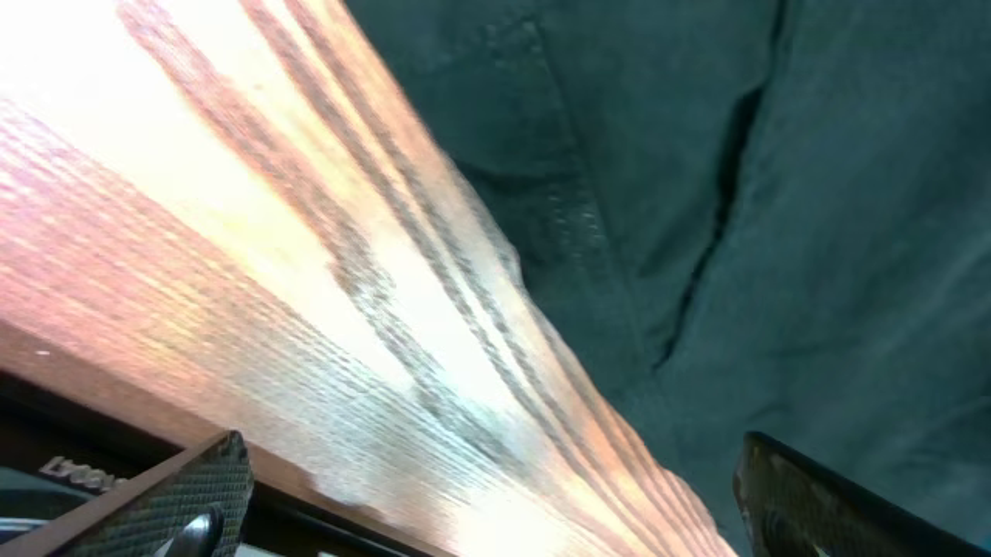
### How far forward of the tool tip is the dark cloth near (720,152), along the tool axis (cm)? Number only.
7.0

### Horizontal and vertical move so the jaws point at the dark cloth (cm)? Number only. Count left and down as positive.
[-6.3, -4.3]

